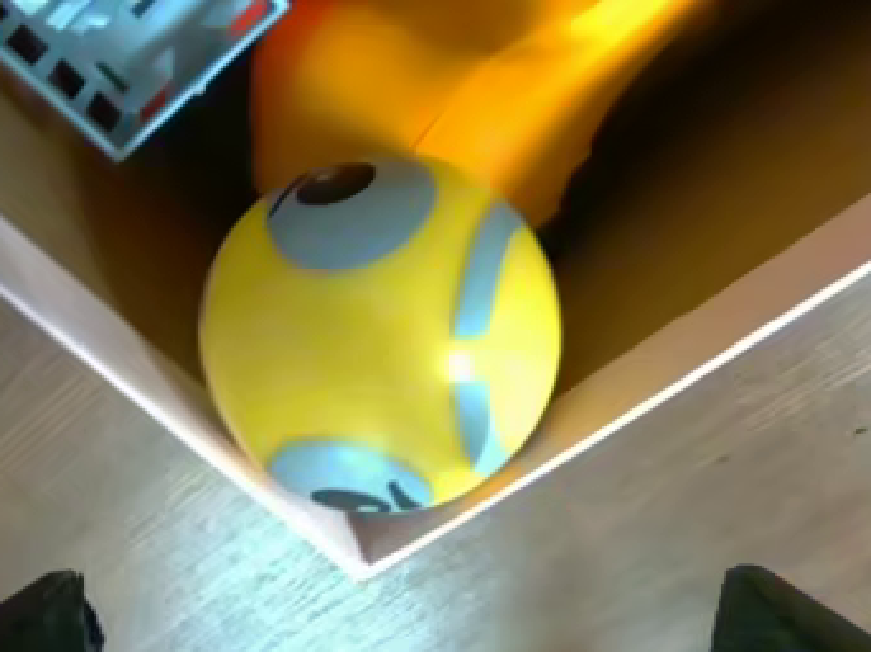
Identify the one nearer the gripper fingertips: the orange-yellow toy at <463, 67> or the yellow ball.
The yellow ball.
